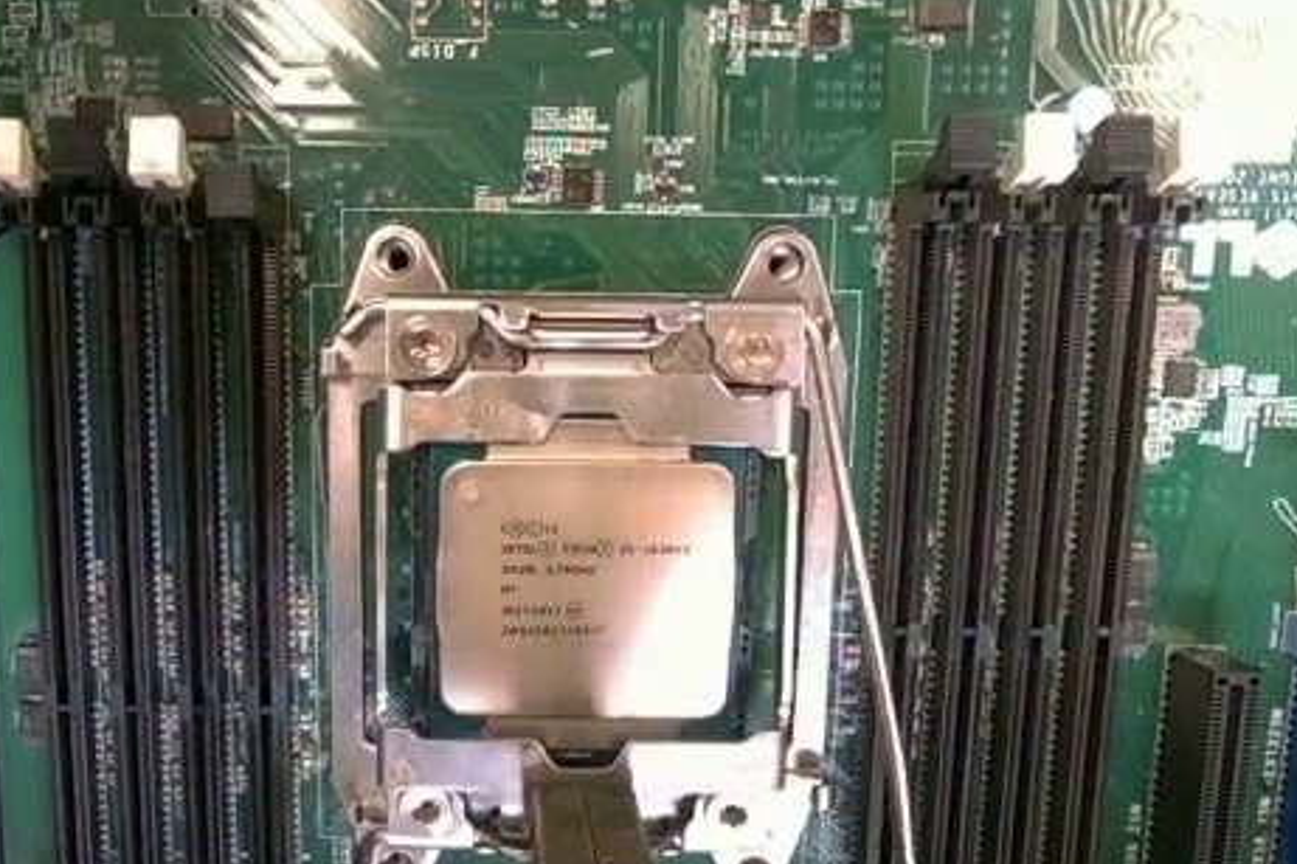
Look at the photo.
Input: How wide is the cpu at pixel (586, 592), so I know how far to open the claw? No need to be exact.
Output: 4 centimeters
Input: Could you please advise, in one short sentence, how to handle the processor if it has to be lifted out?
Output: Please release the retention frame first, then lift the processor straight up by its edges without touching the contacts underneath.
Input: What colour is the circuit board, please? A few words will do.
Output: Mostly green.
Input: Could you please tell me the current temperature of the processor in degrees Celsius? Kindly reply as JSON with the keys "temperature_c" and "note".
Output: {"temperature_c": null, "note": "I'm sorry, but the processor's temperature can't be told from a photo."}
